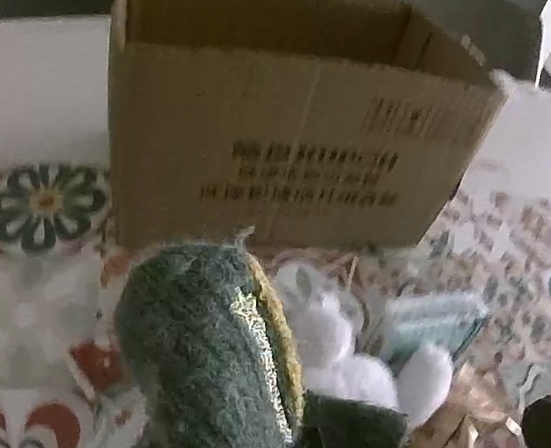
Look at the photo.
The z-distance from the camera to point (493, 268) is 40 cm.
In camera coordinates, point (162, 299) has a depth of 9 cm.
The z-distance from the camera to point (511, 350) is 34 cm.
